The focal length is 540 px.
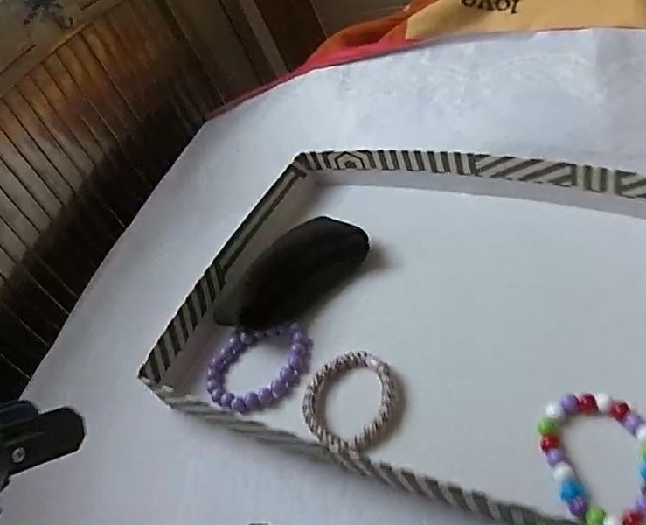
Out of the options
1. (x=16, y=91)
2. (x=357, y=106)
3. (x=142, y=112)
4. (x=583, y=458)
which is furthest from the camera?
(x=142, y=112)

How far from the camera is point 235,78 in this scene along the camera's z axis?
2.595ft

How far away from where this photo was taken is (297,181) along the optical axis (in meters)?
0.44

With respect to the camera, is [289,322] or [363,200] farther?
[363,200]

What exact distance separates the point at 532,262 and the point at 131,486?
29.1cm

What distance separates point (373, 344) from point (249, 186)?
236 millimetres

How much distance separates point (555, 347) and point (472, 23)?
1.090 feet

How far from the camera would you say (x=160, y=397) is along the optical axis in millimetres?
332

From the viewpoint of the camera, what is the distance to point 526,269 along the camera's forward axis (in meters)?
0.31

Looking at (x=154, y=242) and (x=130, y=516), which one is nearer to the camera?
(x=130, y=516)

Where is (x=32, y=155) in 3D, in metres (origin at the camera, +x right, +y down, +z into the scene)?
(-0.322, -0.138, 0.534)

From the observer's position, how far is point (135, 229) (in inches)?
20.71

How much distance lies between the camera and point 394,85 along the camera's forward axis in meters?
0.46

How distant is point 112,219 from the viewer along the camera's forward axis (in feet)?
2.08

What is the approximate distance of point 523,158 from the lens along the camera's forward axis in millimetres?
337

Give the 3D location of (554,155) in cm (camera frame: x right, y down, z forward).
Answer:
(16.1, -8.4, 35.7)

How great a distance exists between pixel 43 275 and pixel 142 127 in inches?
9.00

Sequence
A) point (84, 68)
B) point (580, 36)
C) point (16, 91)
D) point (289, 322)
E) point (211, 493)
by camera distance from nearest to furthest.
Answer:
point (211, 493), point (289, 322), point (580, 36), point (16, 91), point (84, 68)

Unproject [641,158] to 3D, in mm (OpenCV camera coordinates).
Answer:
(217, -86, 327)

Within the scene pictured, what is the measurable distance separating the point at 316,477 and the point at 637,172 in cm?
26.8

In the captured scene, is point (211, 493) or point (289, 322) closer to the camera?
point (211, 493)

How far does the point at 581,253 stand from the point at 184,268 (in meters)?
0.31

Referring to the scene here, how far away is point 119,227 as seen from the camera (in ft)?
2.12
